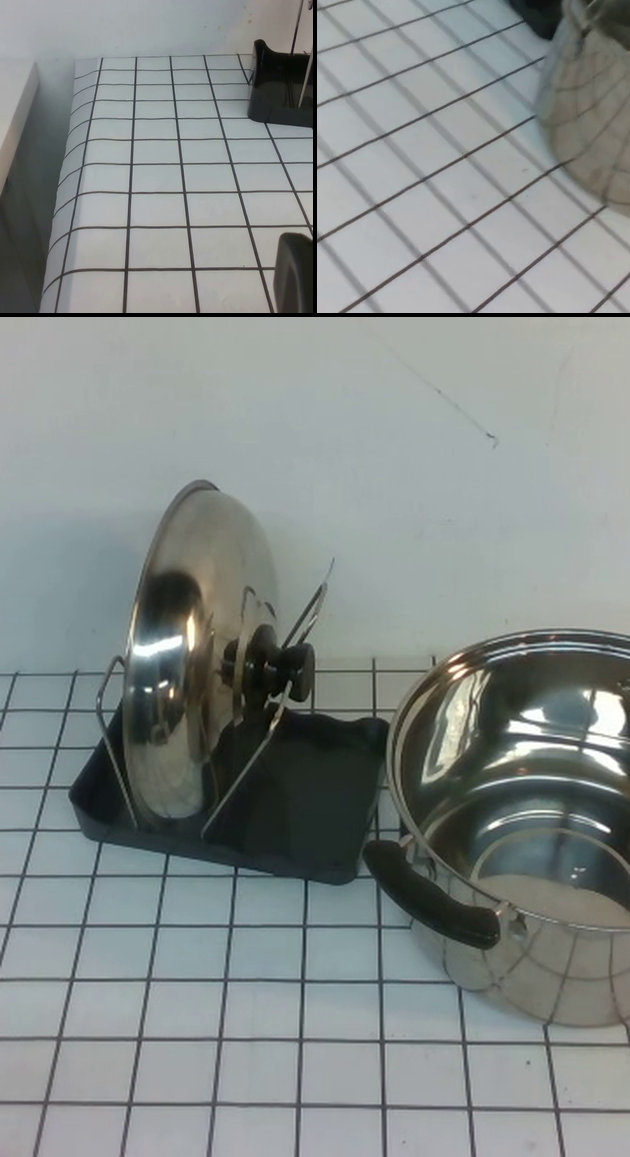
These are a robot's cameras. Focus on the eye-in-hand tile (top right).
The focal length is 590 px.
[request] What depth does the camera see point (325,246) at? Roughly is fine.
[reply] It's about 38 centimetres away.
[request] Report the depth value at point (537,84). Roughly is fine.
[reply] 51 centimetres or so.
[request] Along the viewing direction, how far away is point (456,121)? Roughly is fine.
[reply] It's roughly 46 centimetres from the lens.
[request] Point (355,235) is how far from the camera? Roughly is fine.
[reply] Approximately 38 centimetres.
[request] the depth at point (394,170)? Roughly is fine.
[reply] It's about 42 centimetres away.
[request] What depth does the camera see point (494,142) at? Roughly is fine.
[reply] The camera is 46 centimetres from point (494,142).
